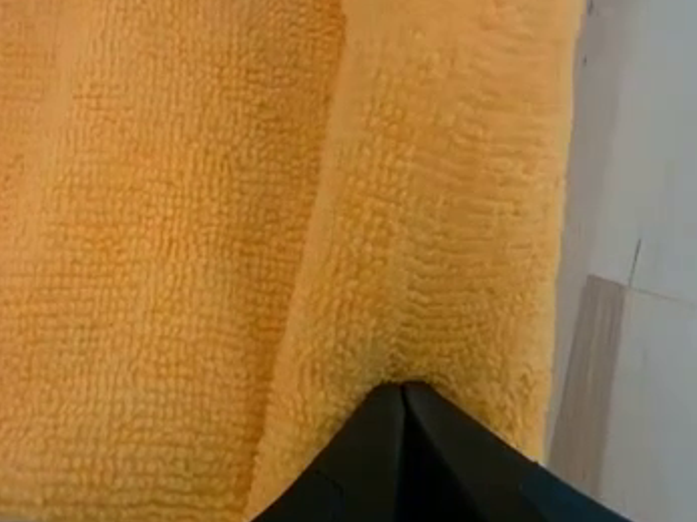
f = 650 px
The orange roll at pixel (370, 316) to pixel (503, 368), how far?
Approximately 0.024 metres.

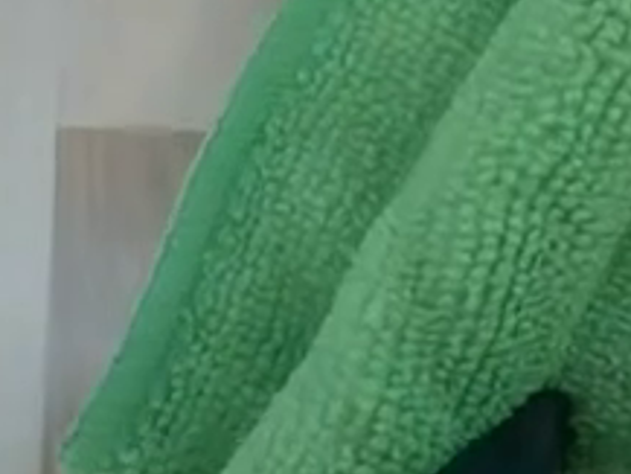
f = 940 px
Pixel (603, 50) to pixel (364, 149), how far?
Approximately 0.027 metres.

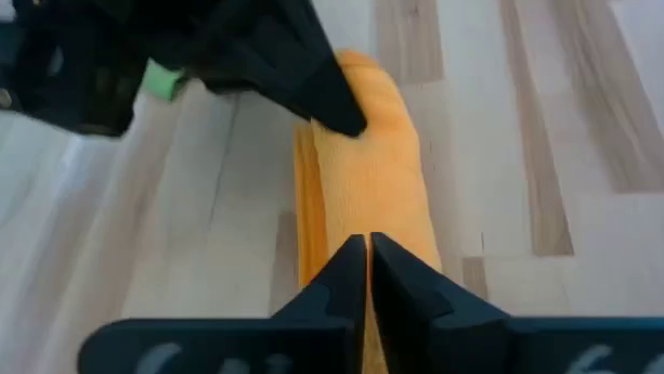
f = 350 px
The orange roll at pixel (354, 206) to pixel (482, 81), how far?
Approximately 0.104 metres.

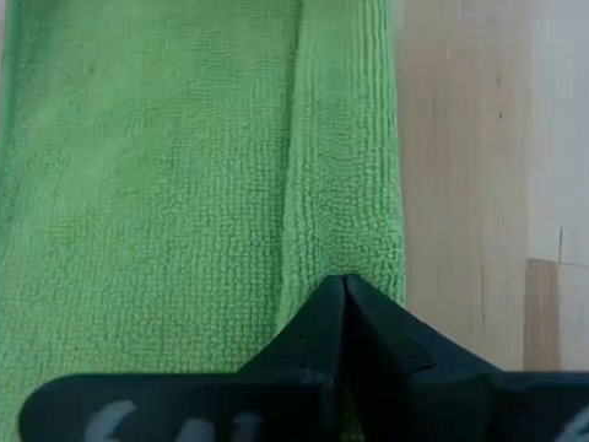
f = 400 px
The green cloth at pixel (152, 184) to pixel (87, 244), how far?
Approximately 0.028 metres.

